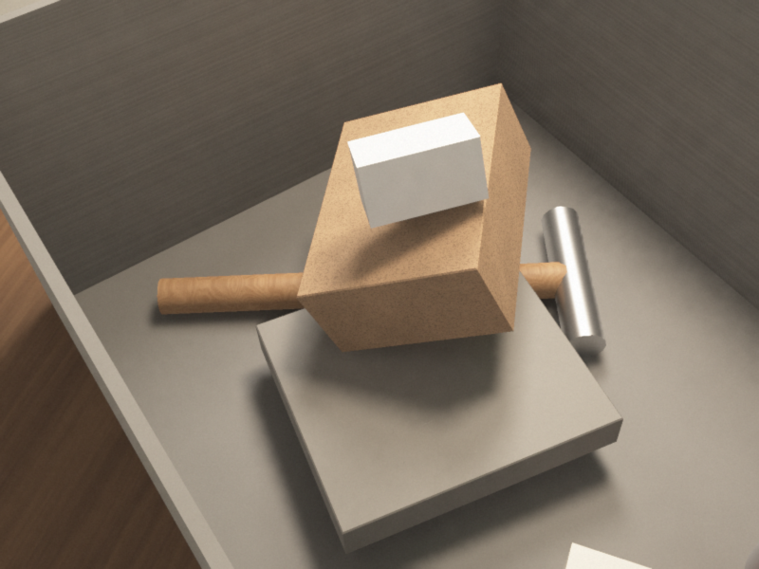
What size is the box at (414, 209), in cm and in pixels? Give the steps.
True size ≈ 15.4 cm
Opposite edges: (402, 344), (425, 102)
Size in pixels = √((425 - 402)² + (344 - 102)²) = 243 px
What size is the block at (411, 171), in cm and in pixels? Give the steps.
True size ≈ 6.6 cm
Opposite edges: (358, 185), (482, 154)
Size in pixels = √((482 - 358)² + (185 - 154)²) = 128 px
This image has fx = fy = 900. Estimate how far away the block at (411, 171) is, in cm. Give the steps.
Depth = focal length × true size / size in pixels = 900 × 6.6 / 128 = 46.4 cm
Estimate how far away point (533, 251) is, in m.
0.647
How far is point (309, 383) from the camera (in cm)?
53.4
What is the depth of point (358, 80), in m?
0.657
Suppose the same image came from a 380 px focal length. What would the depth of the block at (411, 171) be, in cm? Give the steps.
Depth = focal length × true size / size in pixels = 380 × 6.6 / 128 = 19.6 cm
